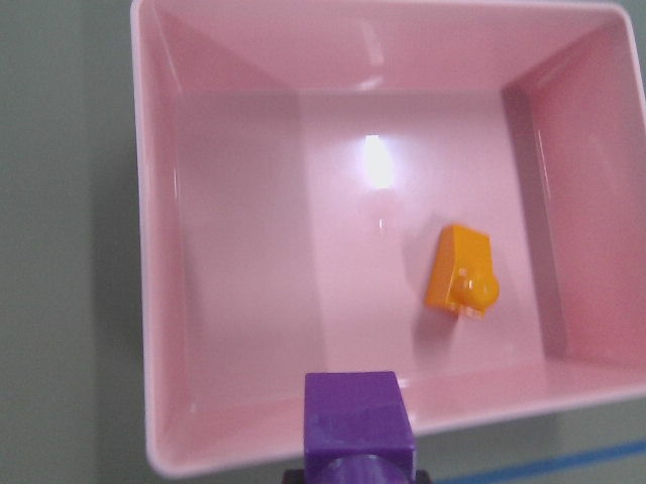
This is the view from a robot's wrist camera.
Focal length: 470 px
distance camera to the spot at x=293, y=419 - 0.309 metres
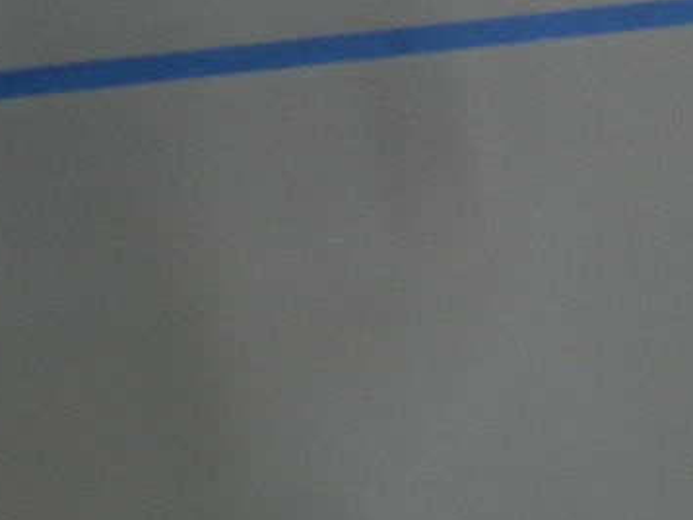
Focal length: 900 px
distance camera to the spot at x=560, y=123 - 0.327 metres
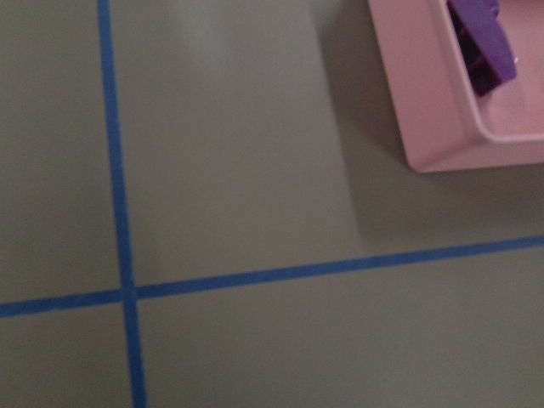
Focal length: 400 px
distance camera to the spot at x=62, y=305 - 0.278 metres
